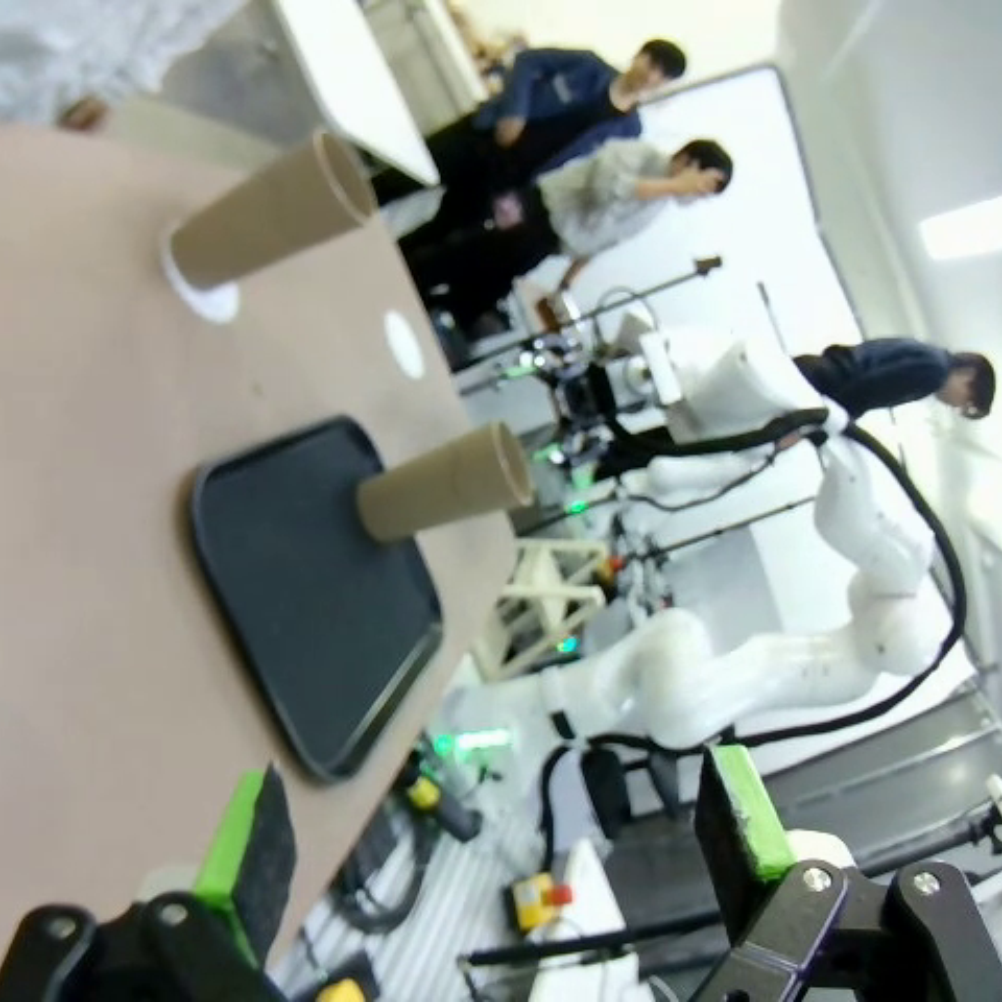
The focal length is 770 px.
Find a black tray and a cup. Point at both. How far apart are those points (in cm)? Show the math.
Black tray: pixel (330, 610), depth ≈ 64.6 cm
Cup: pixel (474, 474), depth ≈ 69.8 cm
Offset across the image ≈ 17.2 cm
Depth offset = 69.8 - 64.6 = 5.2 cm
Distance = √(offset across the image² + depth offset²) = √(17.2² + 5.2²) = 18.0 cm
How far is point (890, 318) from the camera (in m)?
3.02
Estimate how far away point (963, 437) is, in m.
2.97
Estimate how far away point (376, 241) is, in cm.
107.6
